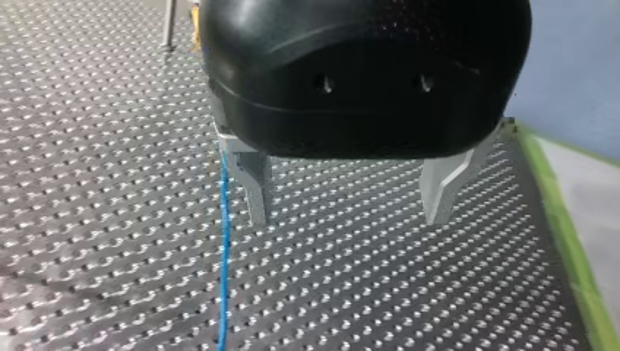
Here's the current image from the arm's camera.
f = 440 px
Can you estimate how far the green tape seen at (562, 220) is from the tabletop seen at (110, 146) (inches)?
22.9 inches
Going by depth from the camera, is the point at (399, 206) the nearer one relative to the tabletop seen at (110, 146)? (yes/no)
no
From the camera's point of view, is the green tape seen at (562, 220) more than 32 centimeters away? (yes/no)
yes
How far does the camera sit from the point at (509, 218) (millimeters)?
582 millimeters
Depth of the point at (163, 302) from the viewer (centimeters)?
34.4 centimeters
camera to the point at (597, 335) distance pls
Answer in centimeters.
47.7 centimeters
